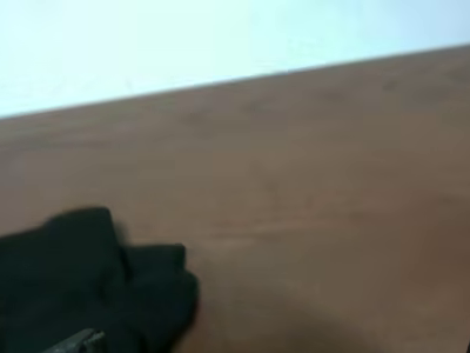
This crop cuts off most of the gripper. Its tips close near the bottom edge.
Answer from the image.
1. How much approach distance remains between the fingertips and the black fabric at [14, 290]? Answer in a sentence.
In the pointing direction, the distance still to close between the jaws and the black fabric is 0.142 m.
2. How should I move, left or right, to get my gripper in line with the black fabric? Tell me briefly.
Measured against the claw, the black fabric lies left.
